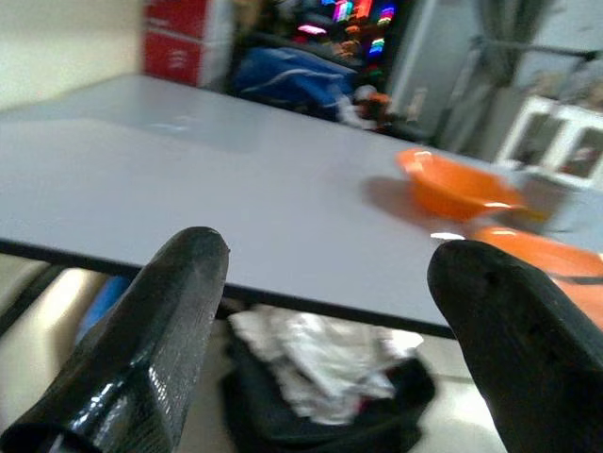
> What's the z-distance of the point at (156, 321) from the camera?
6 centimeters
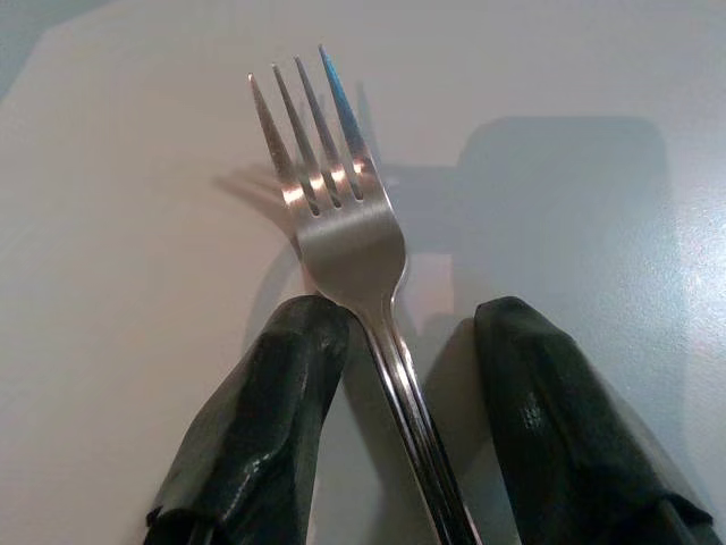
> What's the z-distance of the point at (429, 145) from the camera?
12 centimeters
